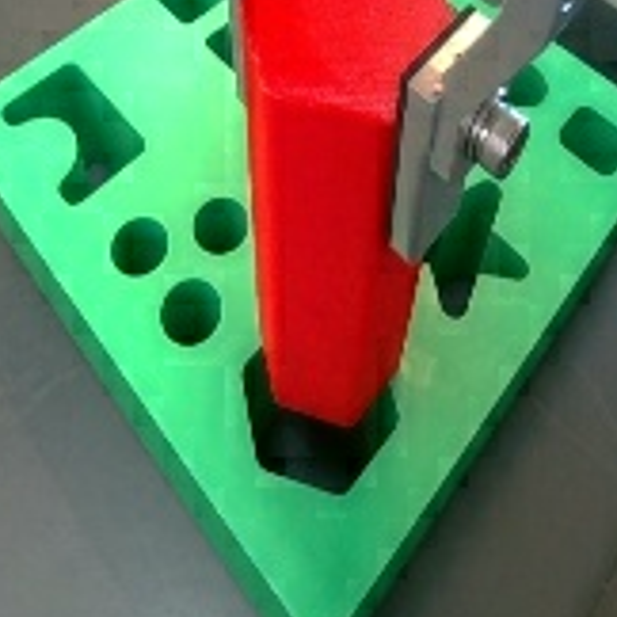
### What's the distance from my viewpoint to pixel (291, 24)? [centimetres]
12.3 centimeters

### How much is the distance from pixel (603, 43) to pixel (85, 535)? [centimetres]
31.1 centimeters

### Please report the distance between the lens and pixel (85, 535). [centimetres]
22.7 centimeters

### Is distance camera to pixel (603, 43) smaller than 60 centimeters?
yes

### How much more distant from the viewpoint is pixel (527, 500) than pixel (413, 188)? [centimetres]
12.0 centimeters

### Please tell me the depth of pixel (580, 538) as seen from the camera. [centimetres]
23.3 centimeters

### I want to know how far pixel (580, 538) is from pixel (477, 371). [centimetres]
7.4 centimeters

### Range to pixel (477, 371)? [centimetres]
20.7 centimeters

